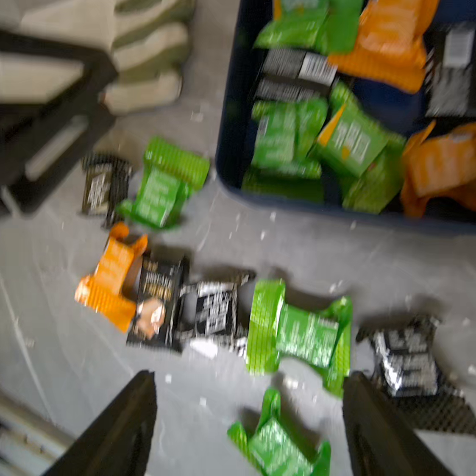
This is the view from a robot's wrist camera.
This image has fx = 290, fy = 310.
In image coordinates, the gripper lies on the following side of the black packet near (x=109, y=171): right.
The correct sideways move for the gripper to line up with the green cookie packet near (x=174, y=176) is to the left.
